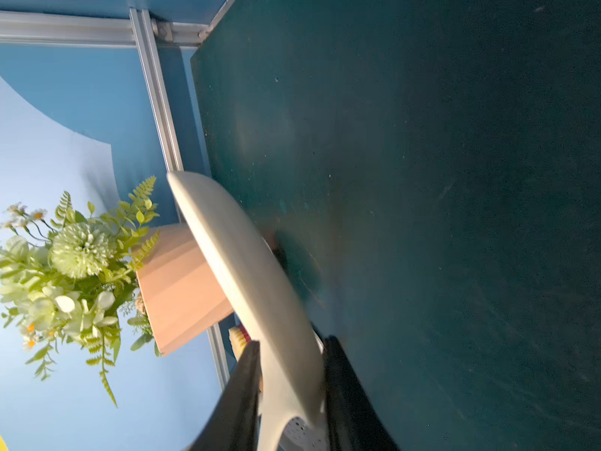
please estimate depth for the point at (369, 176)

It's roughly 19.5 cm from the lens.

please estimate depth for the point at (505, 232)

It's roughly 13.6 cm from the lens.

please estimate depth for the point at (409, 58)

It's roughly 14.7 cm from the lens.

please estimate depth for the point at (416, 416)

It's roughly 22.8 cm from the lens.

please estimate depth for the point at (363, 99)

It's roughly 17.9 cm from the lens.

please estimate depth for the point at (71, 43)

It's roughly 38.5 cm from the lens.

